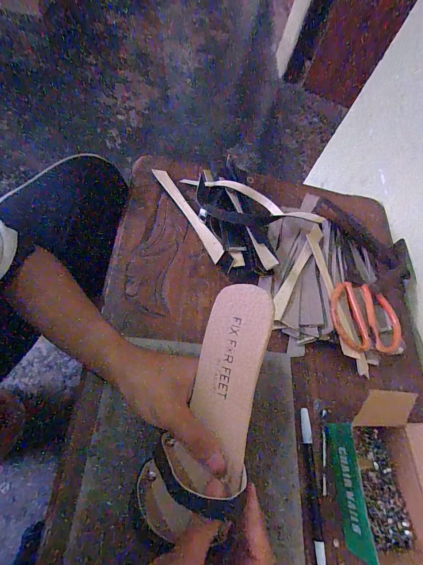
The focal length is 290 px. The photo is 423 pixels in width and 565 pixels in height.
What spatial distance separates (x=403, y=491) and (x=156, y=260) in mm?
400

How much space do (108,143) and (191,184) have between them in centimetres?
16.1

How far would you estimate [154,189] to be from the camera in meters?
0.444

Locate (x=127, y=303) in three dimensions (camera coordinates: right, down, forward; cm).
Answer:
(-10.7, 2.7, 36.5)

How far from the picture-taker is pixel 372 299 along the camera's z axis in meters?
0.403

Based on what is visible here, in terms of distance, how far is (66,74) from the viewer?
378mm

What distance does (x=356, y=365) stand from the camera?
359mm

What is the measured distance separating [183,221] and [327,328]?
0.249 m

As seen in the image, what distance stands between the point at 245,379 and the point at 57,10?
38.3 cm

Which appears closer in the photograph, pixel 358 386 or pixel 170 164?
pixel 358 386

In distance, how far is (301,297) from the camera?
386 mm

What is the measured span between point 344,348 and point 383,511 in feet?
0.559

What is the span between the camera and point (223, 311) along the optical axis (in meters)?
0.242

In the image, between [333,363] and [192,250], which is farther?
[192,250]

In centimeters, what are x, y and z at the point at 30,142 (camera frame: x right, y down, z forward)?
(-23.9, -18.4, 37.7)

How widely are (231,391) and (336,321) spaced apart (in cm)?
20.4

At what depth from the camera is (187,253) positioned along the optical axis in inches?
16.10

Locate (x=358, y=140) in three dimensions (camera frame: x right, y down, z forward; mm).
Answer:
(354, -342, 691)

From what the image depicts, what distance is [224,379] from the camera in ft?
0.766

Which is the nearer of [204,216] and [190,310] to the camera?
[190,310]

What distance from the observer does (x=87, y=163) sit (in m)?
0.408

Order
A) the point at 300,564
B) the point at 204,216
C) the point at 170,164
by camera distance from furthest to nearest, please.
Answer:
the point at 170,164 → the point at 204,216 → the point at 300,564

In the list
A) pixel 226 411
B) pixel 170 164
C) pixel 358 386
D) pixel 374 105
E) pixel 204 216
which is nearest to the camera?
pixel 226 411
